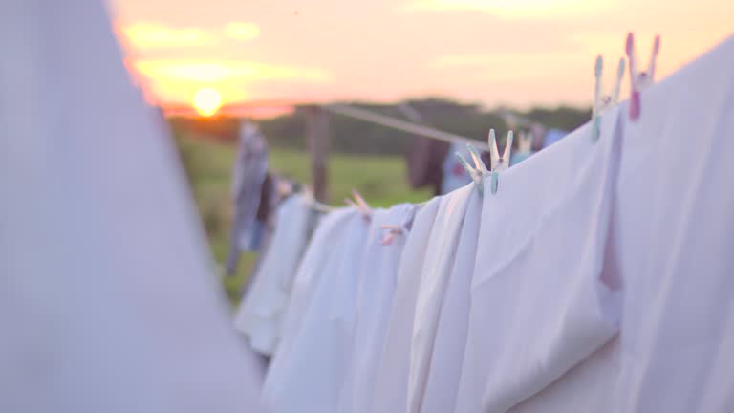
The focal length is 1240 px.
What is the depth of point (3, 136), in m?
0.893
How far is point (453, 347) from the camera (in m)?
1.203
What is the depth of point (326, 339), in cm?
147.5
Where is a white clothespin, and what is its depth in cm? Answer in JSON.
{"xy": [639, 76], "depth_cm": 105.6}
